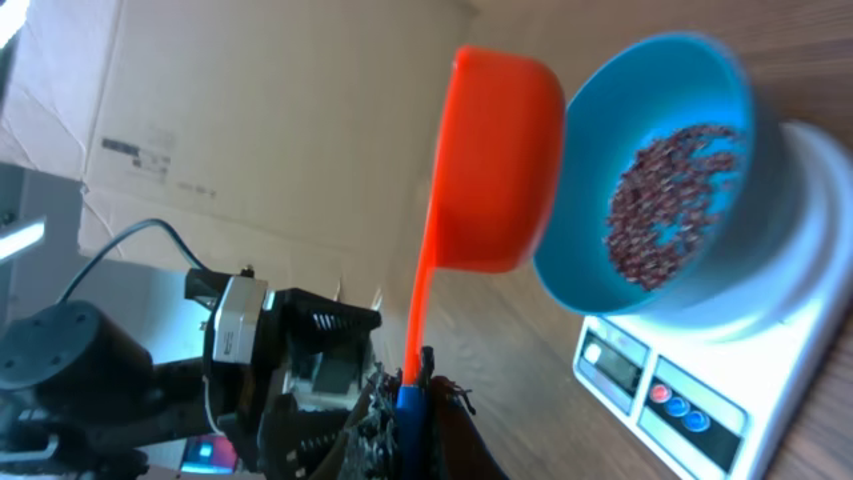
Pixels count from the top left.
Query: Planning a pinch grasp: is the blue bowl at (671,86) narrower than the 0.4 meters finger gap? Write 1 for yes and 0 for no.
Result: 1
